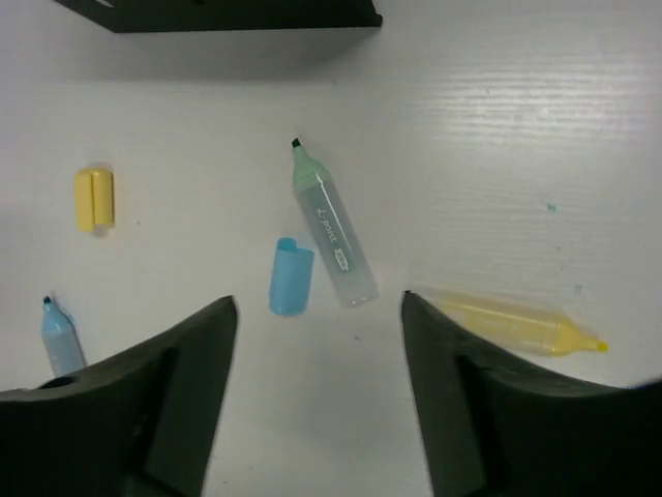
Where along the depth axis is pixel column 154, row 360, counting from the camera?

3.4 inches

What depth does the camera see pixel column 194, row 426 at?

4.1 inches

How far from the camera would you say pixel column 576, row 96 is?

8.2 inches

depth of pixel column 468, row 202

9.0 inches

Is pixel column 419, row 226 in excess of 20 inches from the lens?

nope

